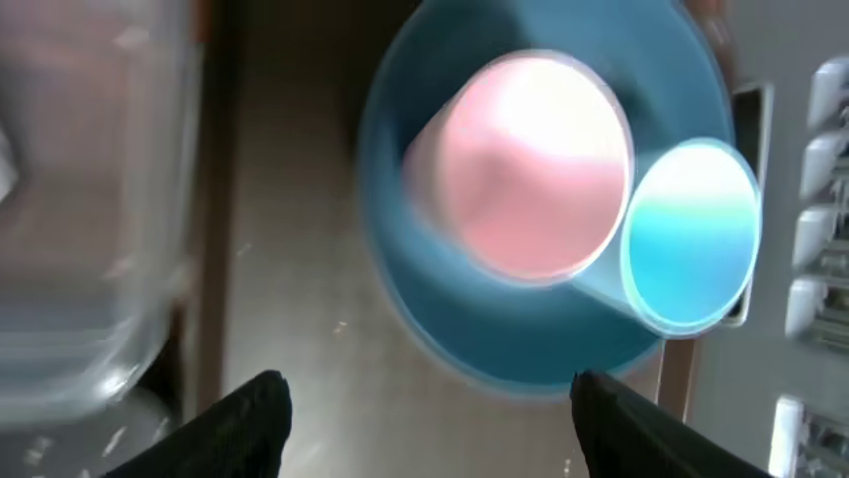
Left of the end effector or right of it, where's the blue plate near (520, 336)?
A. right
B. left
A
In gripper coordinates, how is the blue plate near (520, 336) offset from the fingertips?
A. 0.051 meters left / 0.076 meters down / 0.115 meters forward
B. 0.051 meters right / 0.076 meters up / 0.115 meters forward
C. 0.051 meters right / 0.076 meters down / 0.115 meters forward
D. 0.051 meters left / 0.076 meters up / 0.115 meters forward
C
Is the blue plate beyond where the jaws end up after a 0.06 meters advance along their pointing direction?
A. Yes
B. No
A
